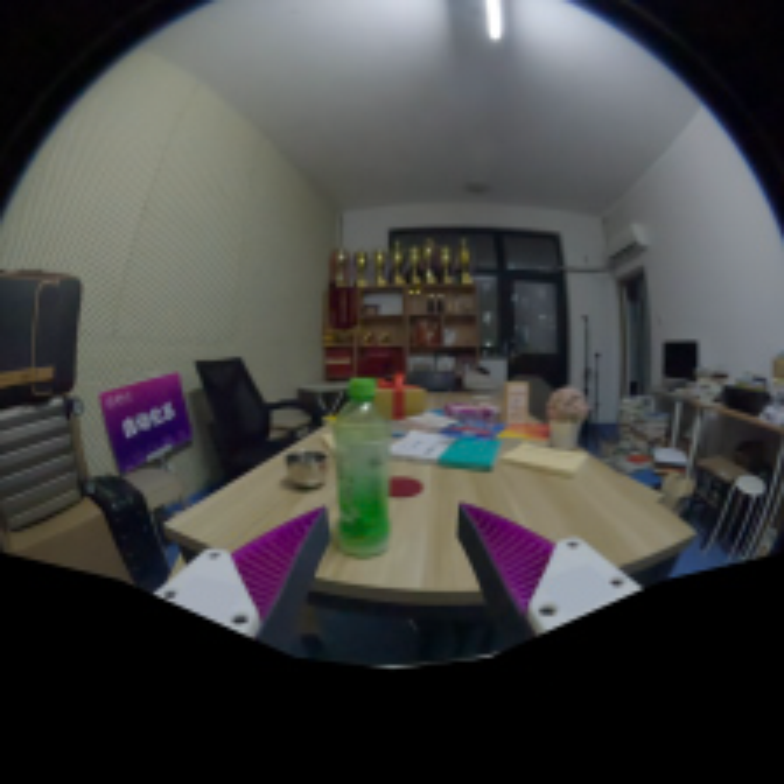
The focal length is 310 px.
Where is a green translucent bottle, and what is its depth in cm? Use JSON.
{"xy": [362, 477], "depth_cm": 32.4}
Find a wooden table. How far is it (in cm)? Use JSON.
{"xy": [439, 554], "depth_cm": 34.2}
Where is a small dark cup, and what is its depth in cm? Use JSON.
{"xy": [309, 467], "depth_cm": 51.8}
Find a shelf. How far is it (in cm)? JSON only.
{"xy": [414, 316], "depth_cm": 353.5}
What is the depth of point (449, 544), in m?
0.36
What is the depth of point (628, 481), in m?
0.46
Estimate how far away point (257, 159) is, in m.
1.76
